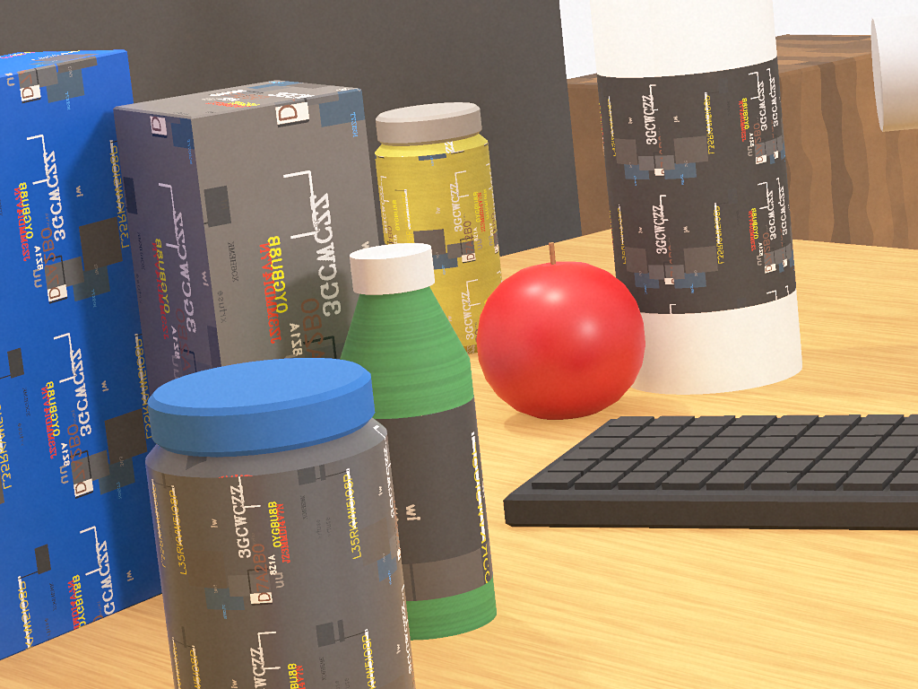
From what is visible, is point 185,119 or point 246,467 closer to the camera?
point 246,467

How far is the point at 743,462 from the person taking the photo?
120.1 cm

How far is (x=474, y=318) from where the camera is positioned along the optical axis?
5.076ft

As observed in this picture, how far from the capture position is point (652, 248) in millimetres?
1400

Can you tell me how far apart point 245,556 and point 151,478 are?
41mm

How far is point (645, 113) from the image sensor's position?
138.5 centimetres

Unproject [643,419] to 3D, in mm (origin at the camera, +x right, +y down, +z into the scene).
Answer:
(82, 33, 1294)

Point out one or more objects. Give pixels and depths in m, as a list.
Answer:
- jar (277, 529): 0.860 m

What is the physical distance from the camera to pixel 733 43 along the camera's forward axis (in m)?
1.376

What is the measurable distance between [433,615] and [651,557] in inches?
4.53

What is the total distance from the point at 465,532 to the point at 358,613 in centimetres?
19.3

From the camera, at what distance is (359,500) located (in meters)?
0.871

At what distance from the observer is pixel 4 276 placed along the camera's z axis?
1.087 m

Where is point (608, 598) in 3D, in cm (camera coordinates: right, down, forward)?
(5.6, 9.5, 109.1)

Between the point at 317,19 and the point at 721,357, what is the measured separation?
0.502 metres

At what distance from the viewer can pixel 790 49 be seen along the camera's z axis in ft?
11.601

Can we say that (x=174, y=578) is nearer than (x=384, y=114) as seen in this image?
Yes
